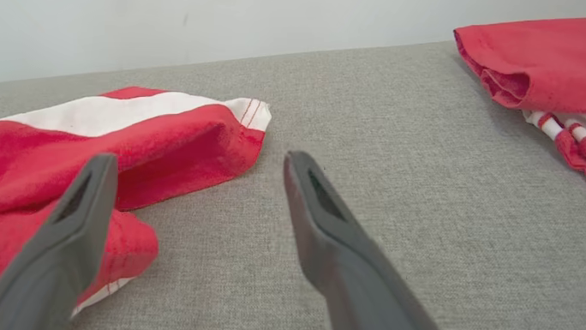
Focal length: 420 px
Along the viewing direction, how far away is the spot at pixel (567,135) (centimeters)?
Its depth is about 25.7 cm.
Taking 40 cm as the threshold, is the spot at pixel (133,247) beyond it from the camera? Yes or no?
no
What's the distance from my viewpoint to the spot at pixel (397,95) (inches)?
Approximately 13.0 in.
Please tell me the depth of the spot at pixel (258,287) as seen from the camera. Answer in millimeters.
About 193 mm from the camera.
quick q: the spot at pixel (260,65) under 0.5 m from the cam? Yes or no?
yes
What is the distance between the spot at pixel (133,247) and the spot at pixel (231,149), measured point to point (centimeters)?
About 8.6 cm, straight-line.
